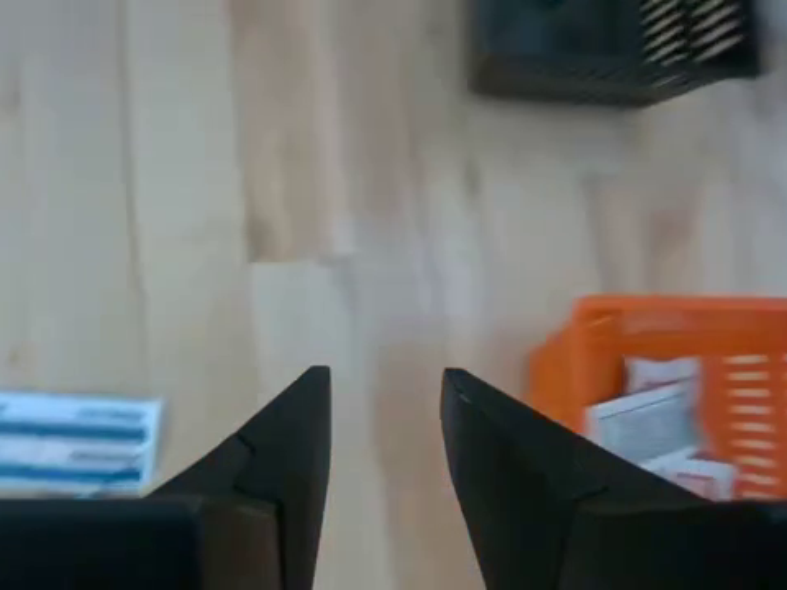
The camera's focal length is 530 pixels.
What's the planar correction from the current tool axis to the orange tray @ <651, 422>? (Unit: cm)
right: 11.9 and down: 6.9
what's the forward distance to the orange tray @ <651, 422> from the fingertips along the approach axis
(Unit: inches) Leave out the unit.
3.6
